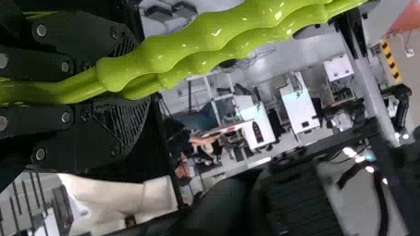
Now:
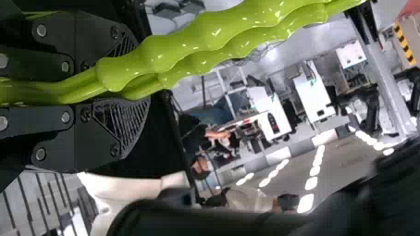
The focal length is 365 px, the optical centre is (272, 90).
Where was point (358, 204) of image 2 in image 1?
moved
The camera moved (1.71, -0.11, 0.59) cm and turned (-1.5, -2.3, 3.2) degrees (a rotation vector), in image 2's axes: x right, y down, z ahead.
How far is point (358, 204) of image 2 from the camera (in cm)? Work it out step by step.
Same point in image 1: it moved, so can't triangulate
Depth by eye ~ 24.5 cm
